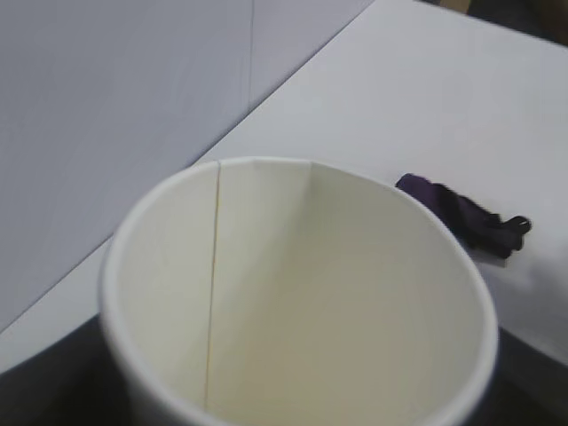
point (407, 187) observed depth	39 cm
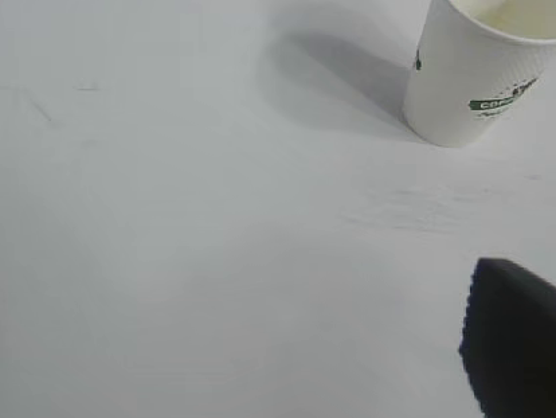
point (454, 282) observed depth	43 cm
